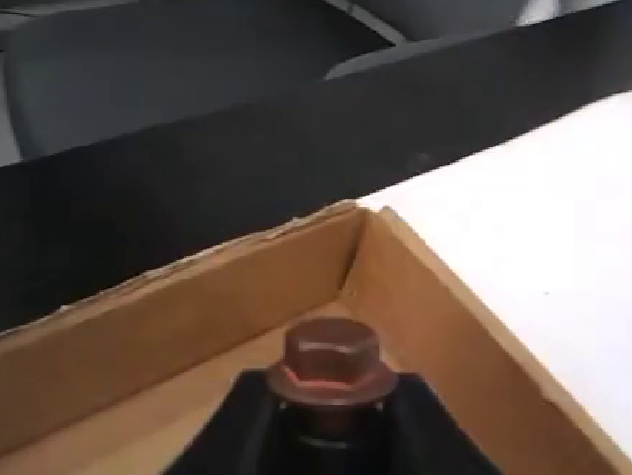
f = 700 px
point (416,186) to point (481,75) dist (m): 0.091
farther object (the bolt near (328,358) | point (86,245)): point (86,245)
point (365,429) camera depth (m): 0.100
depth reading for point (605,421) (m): 0.214
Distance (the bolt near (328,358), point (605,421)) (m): 0.146
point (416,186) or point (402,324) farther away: point (416,186)
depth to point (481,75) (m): 0.333
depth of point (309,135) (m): 0.287
